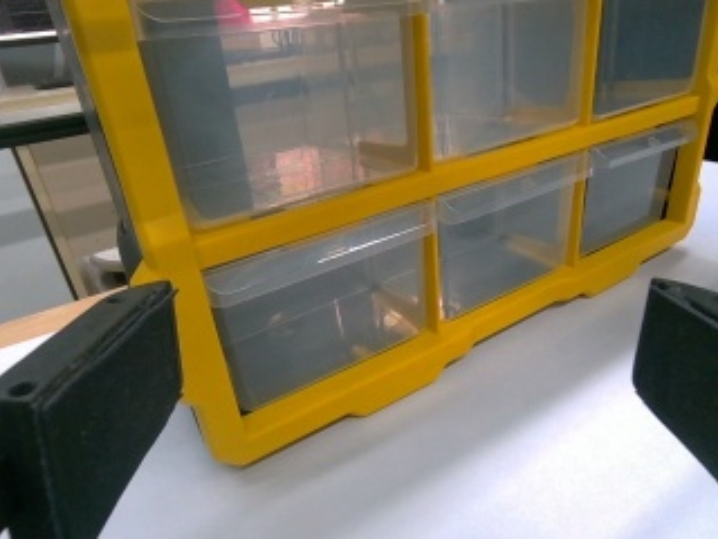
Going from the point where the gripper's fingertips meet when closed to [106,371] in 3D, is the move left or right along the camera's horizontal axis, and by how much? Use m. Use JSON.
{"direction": "left", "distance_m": 0.044}

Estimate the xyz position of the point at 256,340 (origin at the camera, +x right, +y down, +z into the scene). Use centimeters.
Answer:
(-4.8, 3.3, 22.8)

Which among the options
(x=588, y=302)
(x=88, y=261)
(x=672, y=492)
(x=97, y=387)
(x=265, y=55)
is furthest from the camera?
(x=88, y=261)

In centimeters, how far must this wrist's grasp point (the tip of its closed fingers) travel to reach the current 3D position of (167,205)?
10.2

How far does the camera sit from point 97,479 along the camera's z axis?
0.066 metres

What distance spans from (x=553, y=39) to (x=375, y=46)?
0.115m

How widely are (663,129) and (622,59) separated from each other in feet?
0.221

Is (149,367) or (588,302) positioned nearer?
(149,367)

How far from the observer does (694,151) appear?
361mm

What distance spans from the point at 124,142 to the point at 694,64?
14.60 inches

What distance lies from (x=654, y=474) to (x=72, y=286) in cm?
140.6

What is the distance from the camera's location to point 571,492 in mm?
210

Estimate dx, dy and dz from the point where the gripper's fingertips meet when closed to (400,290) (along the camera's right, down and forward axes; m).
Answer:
(0.014, 0.004, 0.151)

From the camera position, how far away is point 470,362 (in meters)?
0.294

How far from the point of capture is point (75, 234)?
126.5 centimetres

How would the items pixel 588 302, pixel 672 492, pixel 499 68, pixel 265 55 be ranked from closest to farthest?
pixel 265 55 < pixel 672 492 < pixel 499 68 < pixel 588 302

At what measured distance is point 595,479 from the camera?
21.5 centimetres

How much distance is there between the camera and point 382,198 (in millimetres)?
228

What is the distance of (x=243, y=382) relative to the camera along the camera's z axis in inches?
9.11

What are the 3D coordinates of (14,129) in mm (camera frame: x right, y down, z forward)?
(-641, -261, 892)

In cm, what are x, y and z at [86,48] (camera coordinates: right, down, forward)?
(-8.3, -6.7, 14.6)

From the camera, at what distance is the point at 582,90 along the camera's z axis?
0.285 m

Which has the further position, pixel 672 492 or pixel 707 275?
pixel 707 275

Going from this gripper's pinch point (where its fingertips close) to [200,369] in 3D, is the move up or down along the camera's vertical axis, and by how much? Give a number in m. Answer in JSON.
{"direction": "down", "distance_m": 0.034}

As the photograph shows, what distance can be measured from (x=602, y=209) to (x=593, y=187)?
0.025m

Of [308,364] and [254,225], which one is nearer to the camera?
[254,225]

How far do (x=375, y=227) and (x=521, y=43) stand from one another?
0.413ft
